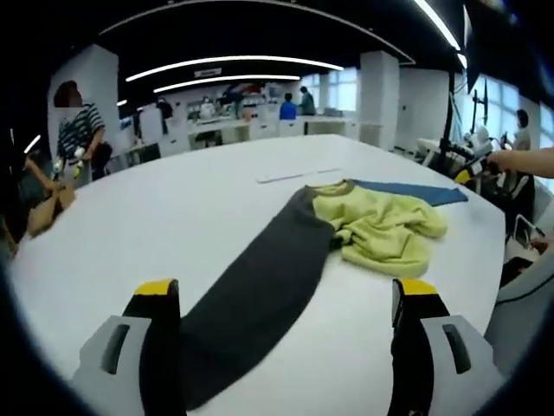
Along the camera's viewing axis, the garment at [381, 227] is 255 mm out.
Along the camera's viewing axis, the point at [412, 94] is 3152 mm out.
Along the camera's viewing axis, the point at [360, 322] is 160 mm out.
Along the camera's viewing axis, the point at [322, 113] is 4115 mm out.
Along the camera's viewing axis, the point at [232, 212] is 363 mm out.
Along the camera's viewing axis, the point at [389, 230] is 253 mm out.
